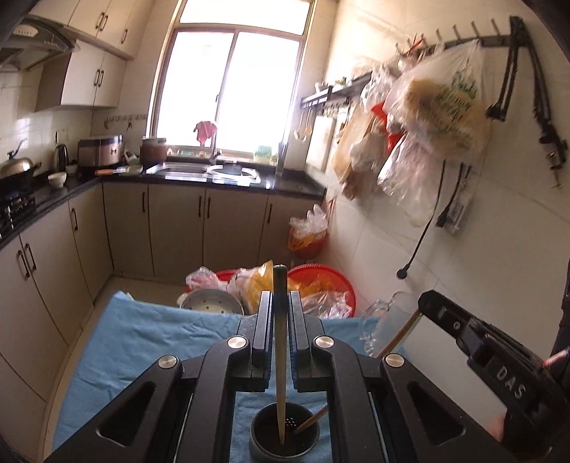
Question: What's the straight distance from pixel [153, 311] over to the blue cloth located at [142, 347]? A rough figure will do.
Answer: 0.10 meters

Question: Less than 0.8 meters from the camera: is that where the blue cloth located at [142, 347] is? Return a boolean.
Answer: true

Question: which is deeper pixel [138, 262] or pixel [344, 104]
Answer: pixel [138, 262]

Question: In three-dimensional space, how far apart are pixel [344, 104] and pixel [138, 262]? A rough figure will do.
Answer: 1.69 meters

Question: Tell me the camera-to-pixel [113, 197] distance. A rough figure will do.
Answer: 1.12 meters

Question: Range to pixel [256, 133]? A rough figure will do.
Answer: 1.74 meters

